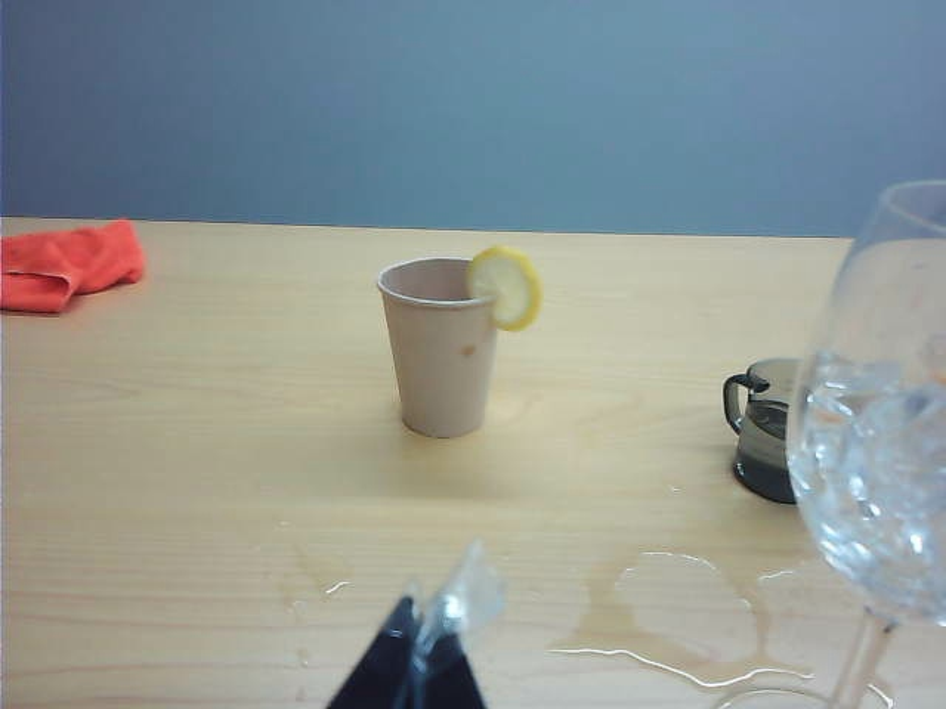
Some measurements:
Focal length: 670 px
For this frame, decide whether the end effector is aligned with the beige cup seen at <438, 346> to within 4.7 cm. Nope
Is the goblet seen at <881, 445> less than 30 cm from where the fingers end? Yep
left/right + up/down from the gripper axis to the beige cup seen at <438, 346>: Left: 2.0 cm / down: 9.7 cm
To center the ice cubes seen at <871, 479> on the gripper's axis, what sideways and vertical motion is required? Right: 9.8 cm / down: 2.1 cm
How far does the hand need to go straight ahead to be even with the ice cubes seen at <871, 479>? 5.9 cm
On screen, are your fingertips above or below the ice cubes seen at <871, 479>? Below
